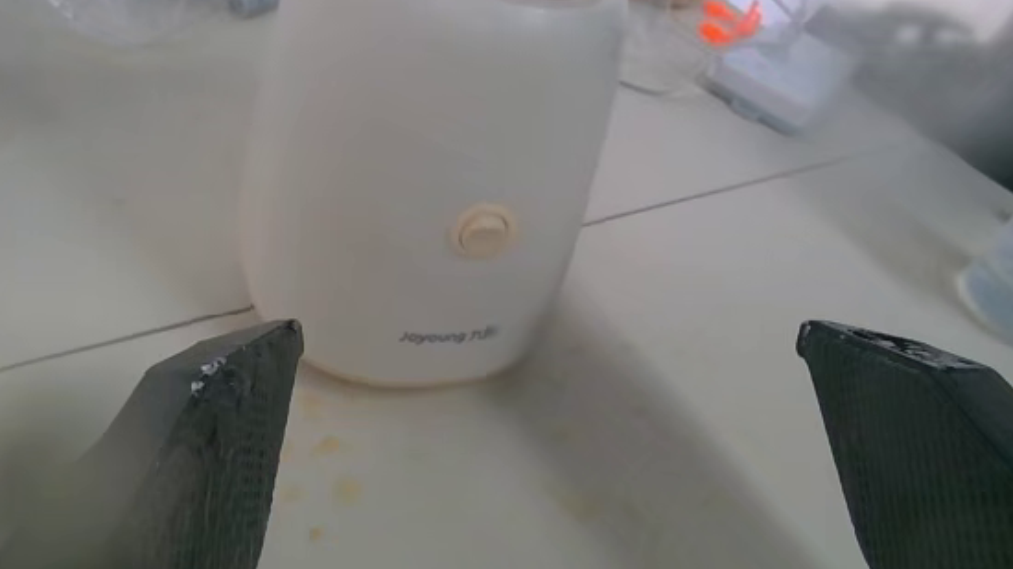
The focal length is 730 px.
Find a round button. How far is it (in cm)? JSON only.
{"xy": [483, 231], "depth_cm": 23.7}
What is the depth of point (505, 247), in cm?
24.5
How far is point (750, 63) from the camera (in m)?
0.58
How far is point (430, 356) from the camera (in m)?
0.26
